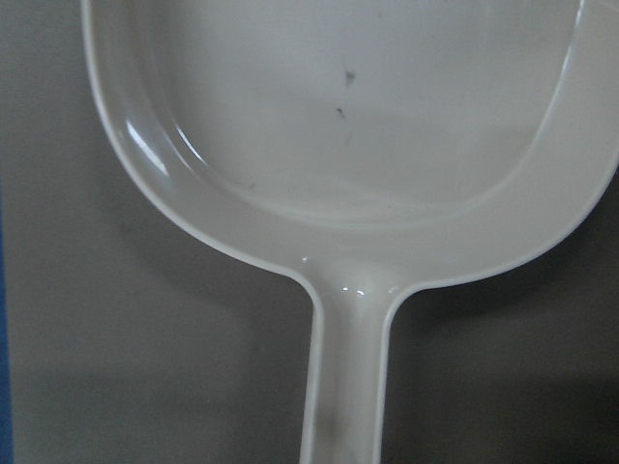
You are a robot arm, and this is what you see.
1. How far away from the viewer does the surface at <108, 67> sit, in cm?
20.5 cm
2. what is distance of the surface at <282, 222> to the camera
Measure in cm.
22.3 cm
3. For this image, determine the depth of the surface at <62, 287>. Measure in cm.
22.9 cm
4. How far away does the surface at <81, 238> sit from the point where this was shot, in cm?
22.6 cm
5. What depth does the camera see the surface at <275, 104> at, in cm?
21.7 cm
